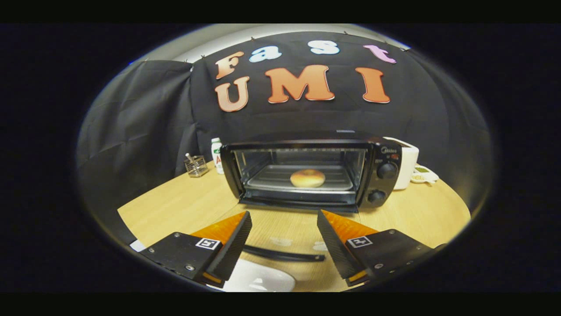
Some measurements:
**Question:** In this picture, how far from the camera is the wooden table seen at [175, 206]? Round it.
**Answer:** Roughly 33 cm from the viewpoint.

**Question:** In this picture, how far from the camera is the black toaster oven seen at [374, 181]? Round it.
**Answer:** Roughly 22 cm from the viewpoint.

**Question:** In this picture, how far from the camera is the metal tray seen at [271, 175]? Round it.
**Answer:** Roughly 37 cm from the viewpoint.

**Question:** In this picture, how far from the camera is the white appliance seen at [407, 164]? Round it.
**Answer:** Roughly 28 cm from the viewpoint.

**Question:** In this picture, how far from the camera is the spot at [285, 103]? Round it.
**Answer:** Roughly 72 cm from the viewpoint.

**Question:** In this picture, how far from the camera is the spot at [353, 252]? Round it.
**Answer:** Roughly 7 cm from the viewpoint.

